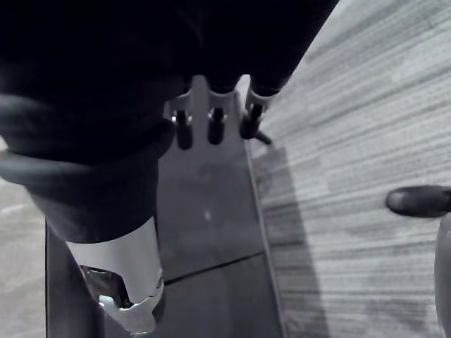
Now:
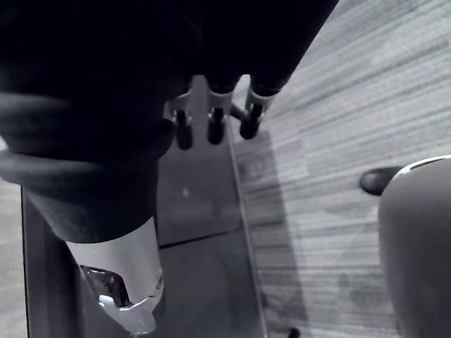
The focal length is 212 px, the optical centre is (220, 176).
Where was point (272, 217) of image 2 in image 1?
[291, 237]
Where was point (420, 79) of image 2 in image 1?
[444, 96]
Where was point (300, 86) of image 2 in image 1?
[317, 104]
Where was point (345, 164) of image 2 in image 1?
[369, 182]
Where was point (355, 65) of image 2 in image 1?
[374, 82]
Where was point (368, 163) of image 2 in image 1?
[393, 182]
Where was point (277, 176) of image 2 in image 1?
[295, 194]
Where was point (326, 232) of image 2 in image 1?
[351, 254]
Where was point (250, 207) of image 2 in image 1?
[267, 226]
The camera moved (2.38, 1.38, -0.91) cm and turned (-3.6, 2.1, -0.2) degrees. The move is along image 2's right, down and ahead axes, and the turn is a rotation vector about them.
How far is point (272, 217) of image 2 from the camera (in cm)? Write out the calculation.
In image 1: (291, 237)
Lens distortion: small
Without the rotation = (291, 237) rotated by (3.6, -2.1, 0.2) degrees = (281, 222)
Parallax in x = 281 − 272 = 9 px, too small to triangulate
Depth ≈ 64.3 cm
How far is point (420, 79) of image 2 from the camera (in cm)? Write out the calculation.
In image 1: (444, 96)
Lens distortion: too large to triangulate
Depth ≈ 44.3 cm
